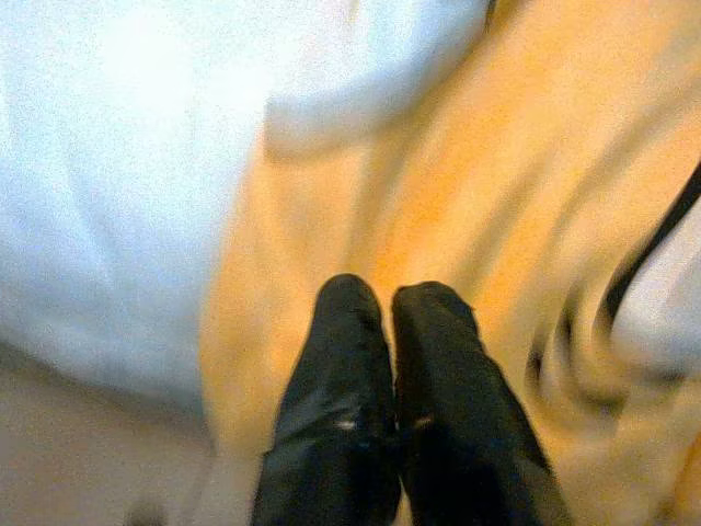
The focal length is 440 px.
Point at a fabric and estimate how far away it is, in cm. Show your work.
Position in the image: (533, 170)
Opposite edges: (220, 262), (629, 262)
Size in pixels = 629 - 220 = 409 px
Physical size ≈ 15.9 cm
Depth = focal length × physical size / size in pixels = 440 × 15.9 / 409 = 17.1 cm
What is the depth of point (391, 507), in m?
0.063
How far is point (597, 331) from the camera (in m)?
0.152
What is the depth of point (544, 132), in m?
0.176
